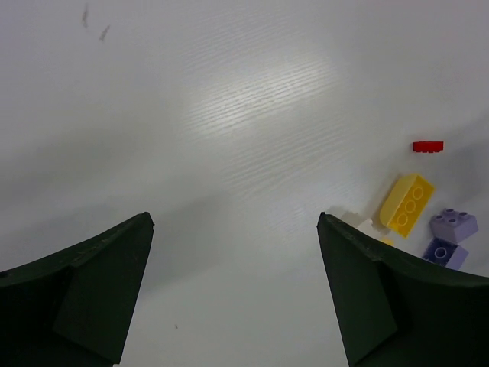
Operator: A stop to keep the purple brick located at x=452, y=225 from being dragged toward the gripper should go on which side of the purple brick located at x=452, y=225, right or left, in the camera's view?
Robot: left
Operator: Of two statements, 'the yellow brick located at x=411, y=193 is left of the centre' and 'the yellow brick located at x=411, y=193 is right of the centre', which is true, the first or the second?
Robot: the second
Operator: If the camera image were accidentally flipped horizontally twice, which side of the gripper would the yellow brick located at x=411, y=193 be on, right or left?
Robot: right
